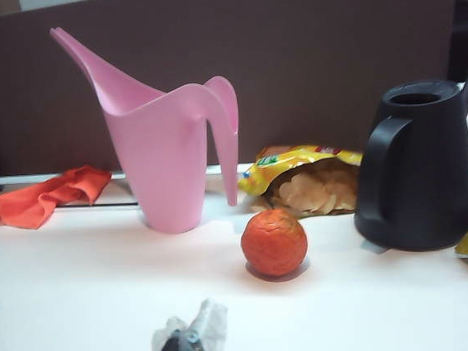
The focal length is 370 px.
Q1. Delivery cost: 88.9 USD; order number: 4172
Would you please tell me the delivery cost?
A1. 88.9 USD

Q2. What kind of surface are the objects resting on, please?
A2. A plain white surface

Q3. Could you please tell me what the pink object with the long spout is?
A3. A watering can

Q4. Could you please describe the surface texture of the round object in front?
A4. It looks slightly wrinkled and uneven, like the peel of a fruit.

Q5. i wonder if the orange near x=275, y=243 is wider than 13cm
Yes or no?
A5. no

